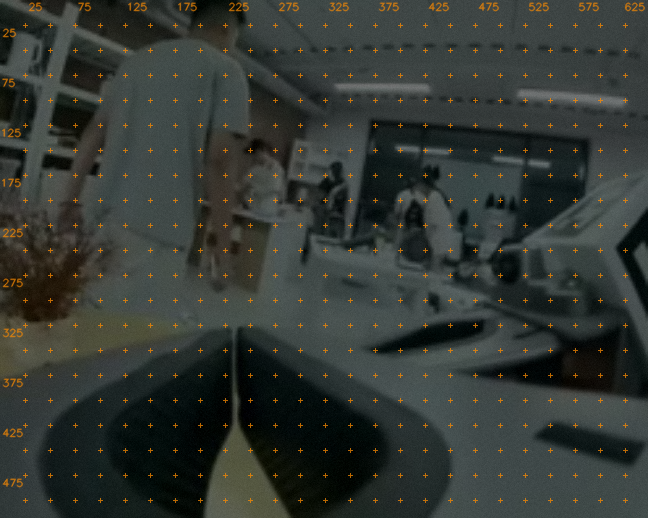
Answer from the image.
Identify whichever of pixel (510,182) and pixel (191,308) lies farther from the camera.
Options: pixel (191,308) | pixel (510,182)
pixel (510,182)
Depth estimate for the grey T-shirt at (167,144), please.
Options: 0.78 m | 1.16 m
0.78 m
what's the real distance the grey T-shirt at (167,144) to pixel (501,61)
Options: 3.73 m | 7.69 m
3.73 m
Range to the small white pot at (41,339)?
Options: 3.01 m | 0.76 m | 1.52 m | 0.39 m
0.39 m
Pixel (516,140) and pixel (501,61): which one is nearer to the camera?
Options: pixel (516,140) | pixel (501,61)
pixel (501,61)
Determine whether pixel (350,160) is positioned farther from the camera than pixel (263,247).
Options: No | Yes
Yes
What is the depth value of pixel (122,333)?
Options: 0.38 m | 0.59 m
0.59 m
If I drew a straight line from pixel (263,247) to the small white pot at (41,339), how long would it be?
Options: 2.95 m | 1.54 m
2.95 m
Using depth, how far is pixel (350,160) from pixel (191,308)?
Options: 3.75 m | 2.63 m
3.75 m
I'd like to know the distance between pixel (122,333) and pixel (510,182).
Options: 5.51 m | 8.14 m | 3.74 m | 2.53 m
5.51 m
